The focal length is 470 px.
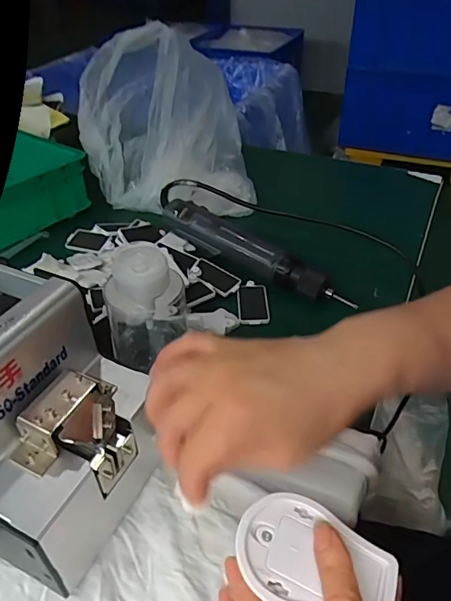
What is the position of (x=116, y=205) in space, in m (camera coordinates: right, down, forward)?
(-0.154, -0.135, 0.658)

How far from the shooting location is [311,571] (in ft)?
0.848

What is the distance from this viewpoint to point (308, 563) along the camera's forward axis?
0.261m

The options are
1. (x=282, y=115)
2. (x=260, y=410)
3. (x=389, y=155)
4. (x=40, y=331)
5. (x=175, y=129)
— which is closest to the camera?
(x=260, y=410)

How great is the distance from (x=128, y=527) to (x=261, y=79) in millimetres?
1195

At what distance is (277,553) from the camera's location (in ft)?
0.865

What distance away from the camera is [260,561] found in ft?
0.854

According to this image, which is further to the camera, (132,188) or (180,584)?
(132,188)

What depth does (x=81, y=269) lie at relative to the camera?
520 mm

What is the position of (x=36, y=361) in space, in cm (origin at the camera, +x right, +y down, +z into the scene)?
(-11.7, 3.8, 28.9)

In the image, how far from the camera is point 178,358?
0.293m

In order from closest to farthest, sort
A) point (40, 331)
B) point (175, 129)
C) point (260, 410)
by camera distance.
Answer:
point (260, 410)
point (40, 331)
point (175, 129)

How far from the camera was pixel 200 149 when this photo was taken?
0.642 meters

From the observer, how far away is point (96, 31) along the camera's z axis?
1337 mm

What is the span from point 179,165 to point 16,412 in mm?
422

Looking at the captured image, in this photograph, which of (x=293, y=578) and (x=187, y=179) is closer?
(x=293, y=578)

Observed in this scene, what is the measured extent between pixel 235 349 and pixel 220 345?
12mm

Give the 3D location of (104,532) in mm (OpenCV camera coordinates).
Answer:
(-84, 161, 323)

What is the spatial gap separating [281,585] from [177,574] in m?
0.080

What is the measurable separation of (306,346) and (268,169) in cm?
59.9

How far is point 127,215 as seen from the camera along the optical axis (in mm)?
659

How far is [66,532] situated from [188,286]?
264 millimetres

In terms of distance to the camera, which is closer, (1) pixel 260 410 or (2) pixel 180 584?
(1) pixel 260 410
